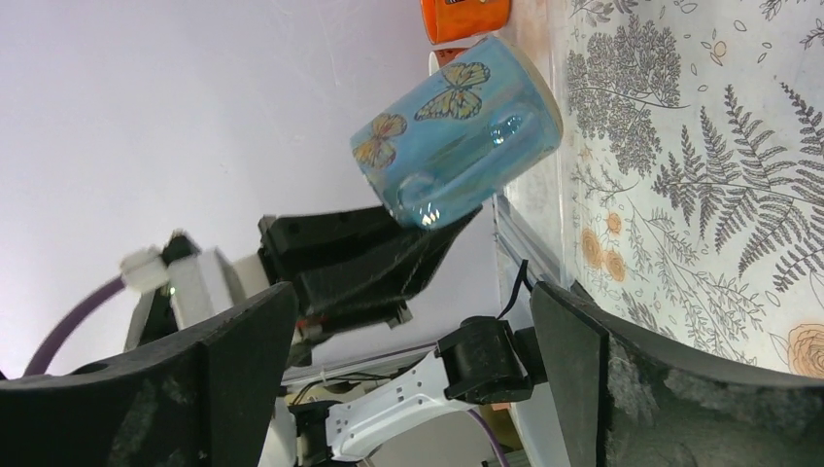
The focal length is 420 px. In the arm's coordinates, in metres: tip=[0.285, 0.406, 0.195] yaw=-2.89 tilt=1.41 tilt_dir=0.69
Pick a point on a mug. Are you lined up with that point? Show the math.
Mug: at (470, 128)
Where the gripper would land, going straight down: right of the image
Error right in the image ≈ -0.083 m
Error up in the image ≈ -0.046 m
Image right, in the arm's axes = (cos(yaw), sin(yaw)) = (cos(-2.89), sin(-2.89)) = (-0.969, -0.249)
Image up, in the arm's axes = (-sin(yaw), cos(yaw)) = (0.249, -0.969)
Move = error right × image right + error up × image up = -0.083 × (-0.969, -0.249) + (-0.046) × (0.249, -0.969) = (0.069, 0.065) m
Goal = tip + move = (0.285, 0.406) + (0.069, 0.065) = (0.354, 0.471) m
Length of the move = √(0.069² + 0.065²) = 0.095 m
Lined up (within 0.02 m)? 0.095 ≥ 0.02, so no
